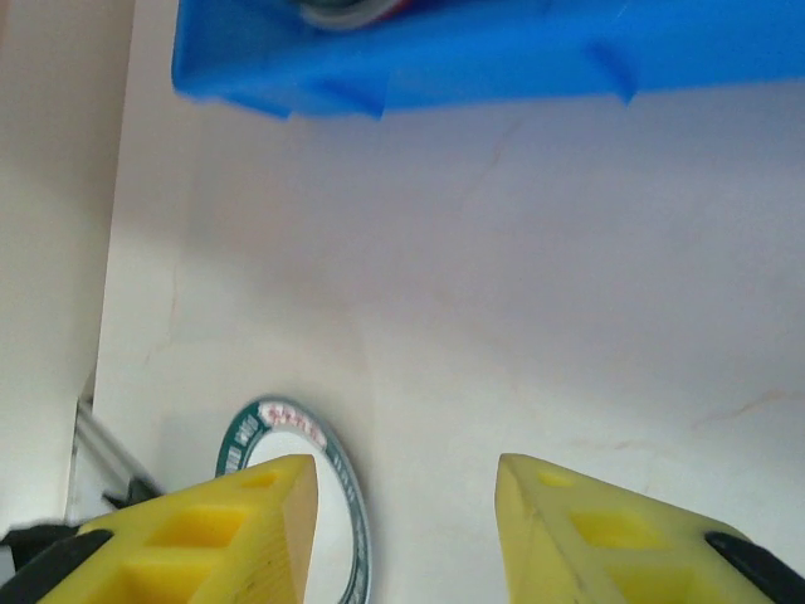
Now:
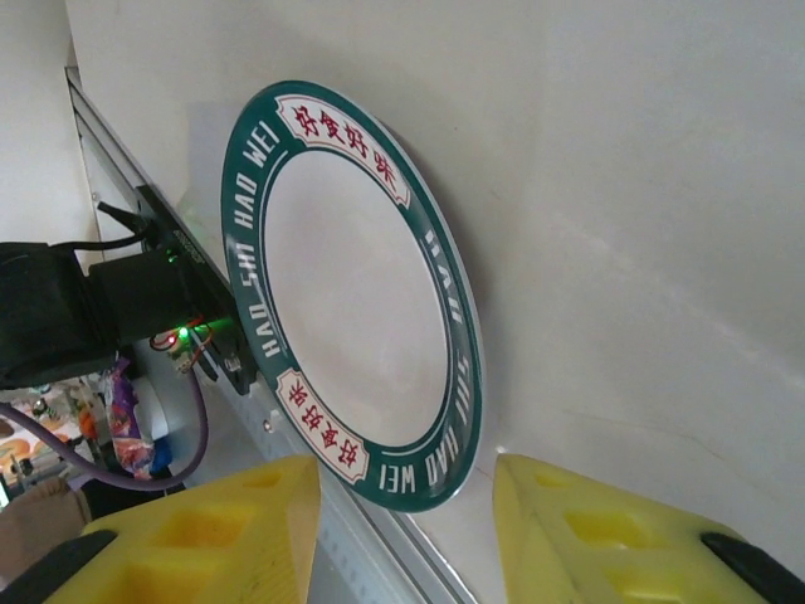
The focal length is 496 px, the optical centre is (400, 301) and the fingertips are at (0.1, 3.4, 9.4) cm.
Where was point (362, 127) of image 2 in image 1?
[305, 413]
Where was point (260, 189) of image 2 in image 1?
[243, 455]
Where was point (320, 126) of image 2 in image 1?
[281, 417]
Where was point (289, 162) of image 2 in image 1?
[263, 438]
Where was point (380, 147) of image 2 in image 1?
[313, 422]
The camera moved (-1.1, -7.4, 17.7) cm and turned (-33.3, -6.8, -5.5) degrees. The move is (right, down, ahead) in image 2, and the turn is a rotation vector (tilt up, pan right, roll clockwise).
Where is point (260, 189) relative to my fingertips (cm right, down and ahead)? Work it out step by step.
In image 1: (243, 455)
Lens distortion: small
Corrected for the turn = (243, 455) rotated by (33.3, 6.8, 5.5) degrees = (307, 145)
Shift in x = 307 − 260 = 47 px
Pixels from centre = 307 − 400 = -93 px
Depth = (focal length × move right − pixels from centre × move ahead) ÷ shift = (496 × (-1.1) − (-93) × 17.7) ÷ 47 = (-545.6 − (-1646.1)) ÷ 47 = 1100.5 ÷ 47 = 23.4 cm
Right of the camera = (x − centre x) × depth ÷ focal length = (260 − 400) × 23.4 ÷ 496 = -6.6 cm
Down from the camera = (y − centre y) × depth ÷ focal length = (189 − 301) × 23.4 ÷ 496 = -5.3 cm
Offset = (right, down, depth) − fingertips = (-6.6, -5.3, 23.4) − (0.1, 3.4, 9.4) = (-6.7, -8.7, 14.0) cm
Between the fingers? no
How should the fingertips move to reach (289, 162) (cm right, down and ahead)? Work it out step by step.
In image 1: (263, 438)
Lens distortion: small
Corrected for the turn = (263, 438) rotated by (33.3, 6.8, 5.5) degrees = (326, 130)
Shift in x = 326 − 289 = 37 px
Pixels from centre = 326 − 400 = -74 px
Depth = (focal length × move right − pixels from centre × move ahead) ÷ shift = (496 × (-1.1) − (-74) × 17.7) ÷ 37 = (-545.6 − (-1309.8)) ÷ 37 = 764.2 ÷ 37 = 20.7 cm
Right of the camera = (x − centre x) × depth ÷ focal length = (289 − 400) × 20.7 ÷ 496 = -4.6 cm
Down from the camera = (y − centre y) × depth ÷ focal length = (162 − 301) × 20.7 ÷ 496 = -5.8 cm
Offset = (right, down, depth) − fingertips = (-4.6, -5.8, 20.7) − (0.1, 3.4, 9.4) = (-4.7, -9.2, 11.3) cm
Between the fingers? no
